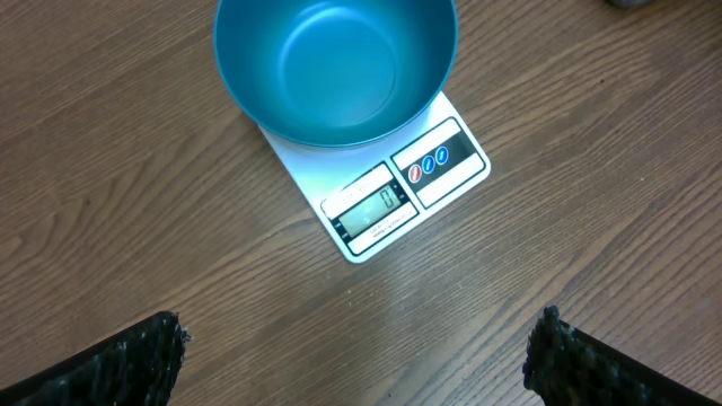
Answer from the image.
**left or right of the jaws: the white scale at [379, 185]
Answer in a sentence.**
To line up with the white scale at [379, 185], the gripper must shift right.

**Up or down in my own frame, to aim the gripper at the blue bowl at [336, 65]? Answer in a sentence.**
To aim directly at the blue bowl at [336, 65], the end effector must shift, in its own frame, up.

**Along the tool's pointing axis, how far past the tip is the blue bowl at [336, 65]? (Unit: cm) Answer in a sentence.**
The forward distance from the fingertips along the approach axis to the blue bowl at [336, 65] is 26.3 cm.

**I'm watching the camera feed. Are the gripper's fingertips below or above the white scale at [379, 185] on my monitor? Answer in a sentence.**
The gripper's fingertips appear below the white scale at [379, 185] in the 2D image.

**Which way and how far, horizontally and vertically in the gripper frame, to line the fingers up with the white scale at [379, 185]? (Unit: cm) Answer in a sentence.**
In the tool frame, pointing the fingers straight at the white scale at [379, 185] calls for a shift of 1.5 cm right and 5.3 cm down.

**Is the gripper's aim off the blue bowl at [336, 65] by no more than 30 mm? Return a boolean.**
false

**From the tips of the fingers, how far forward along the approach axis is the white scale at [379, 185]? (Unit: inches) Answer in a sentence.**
Measured along the approach axis, the fingertips are short of the white scale at [379, 185] by 8.7 in.

